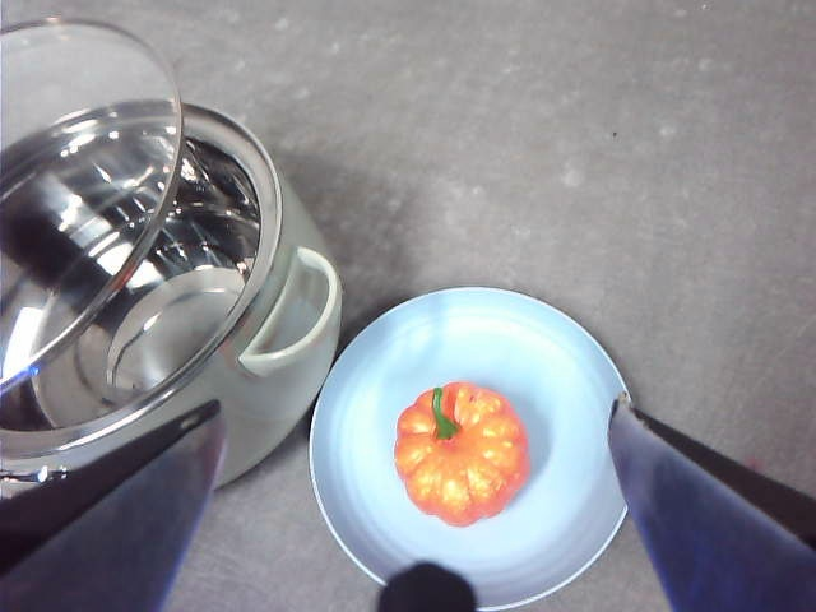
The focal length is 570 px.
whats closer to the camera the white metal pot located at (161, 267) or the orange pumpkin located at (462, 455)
orange pumpkin

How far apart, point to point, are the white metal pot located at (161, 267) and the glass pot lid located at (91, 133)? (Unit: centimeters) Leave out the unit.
10.1

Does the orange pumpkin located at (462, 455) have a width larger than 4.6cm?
yes

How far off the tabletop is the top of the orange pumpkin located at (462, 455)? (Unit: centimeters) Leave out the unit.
6.4

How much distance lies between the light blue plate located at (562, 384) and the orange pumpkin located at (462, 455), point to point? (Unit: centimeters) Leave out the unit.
9.8

